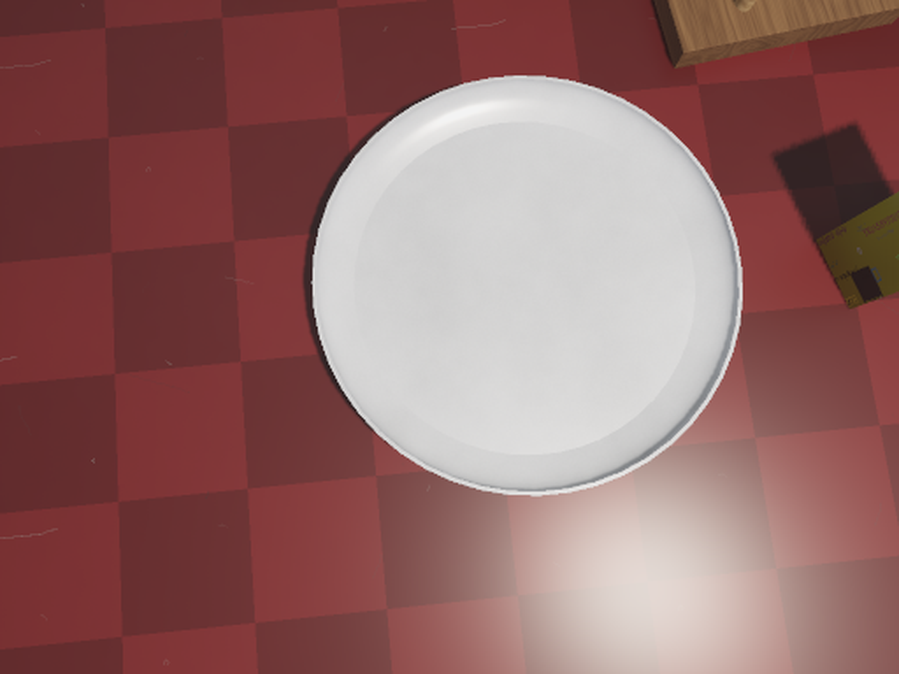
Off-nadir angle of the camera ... 9 degrees
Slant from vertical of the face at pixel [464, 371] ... 90 degrees
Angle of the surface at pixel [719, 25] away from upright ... 90 degrees
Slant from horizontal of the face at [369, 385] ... 24 degrees
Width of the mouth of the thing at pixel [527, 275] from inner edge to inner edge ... 17.7 cm
